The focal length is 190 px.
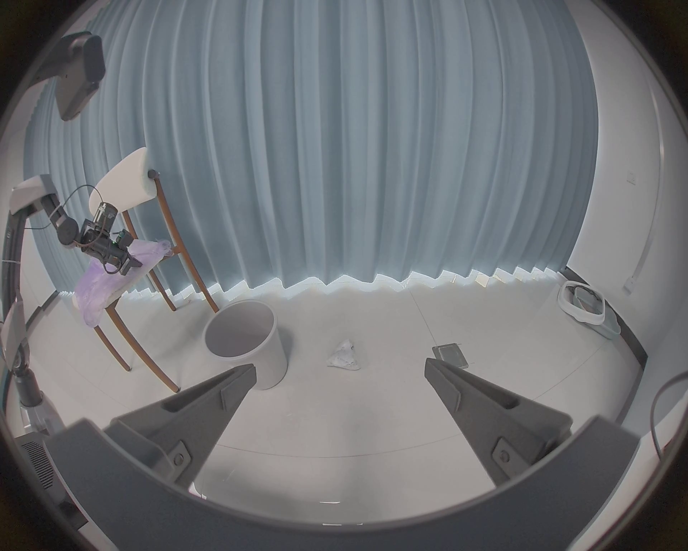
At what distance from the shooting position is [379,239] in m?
0.83

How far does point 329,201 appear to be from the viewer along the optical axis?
2.379 ft

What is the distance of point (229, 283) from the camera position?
92.6 centimetres

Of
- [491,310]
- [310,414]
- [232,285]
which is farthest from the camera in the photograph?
[232,285]

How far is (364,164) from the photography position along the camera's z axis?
0.65m

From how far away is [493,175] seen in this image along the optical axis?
2.034 ft

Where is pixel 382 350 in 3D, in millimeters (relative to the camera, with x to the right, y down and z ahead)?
(140, 267, 638)

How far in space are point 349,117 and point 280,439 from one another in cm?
108.0

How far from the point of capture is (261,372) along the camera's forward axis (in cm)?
45.7

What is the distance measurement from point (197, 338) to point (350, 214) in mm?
902

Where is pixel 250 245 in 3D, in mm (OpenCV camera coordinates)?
(-444, -142, 830)

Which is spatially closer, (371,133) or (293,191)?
(371,133)

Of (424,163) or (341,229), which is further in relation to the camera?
(341,229)

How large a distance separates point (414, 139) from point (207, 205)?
2.984 feet

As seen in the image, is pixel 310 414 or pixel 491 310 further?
pixel 491 310

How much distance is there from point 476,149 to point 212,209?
1172 millimetres

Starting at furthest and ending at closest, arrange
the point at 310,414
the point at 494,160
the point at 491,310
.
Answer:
the point at 491,310
the point at 494,160
the point at 310,414

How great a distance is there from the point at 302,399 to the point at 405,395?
318 millimetres

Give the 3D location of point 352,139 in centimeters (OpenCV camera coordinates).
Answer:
(3.4, -51.7, 61.3)

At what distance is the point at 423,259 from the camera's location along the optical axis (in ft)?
2.96

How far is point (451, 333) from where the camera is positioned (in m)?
0.66

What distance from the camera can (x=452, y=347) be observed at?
61.3 cm

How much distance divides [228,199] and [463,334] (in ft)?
3.63
